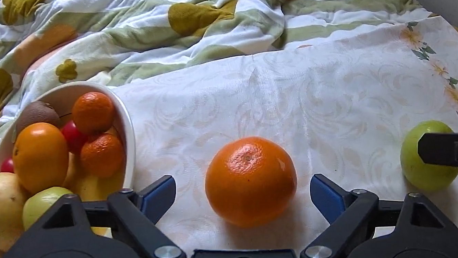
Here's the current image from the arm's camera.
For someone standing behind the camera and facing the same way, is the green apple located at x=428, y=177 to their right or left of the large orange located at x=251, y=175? Right
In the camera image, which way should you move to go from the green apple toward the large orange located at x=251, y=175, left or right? Left
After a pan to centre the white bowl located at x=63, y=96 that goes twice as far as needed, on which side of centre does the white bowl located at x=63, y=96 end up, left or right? Right
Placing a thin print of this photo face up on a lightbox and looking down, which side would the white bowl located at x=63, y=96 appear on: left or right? Left
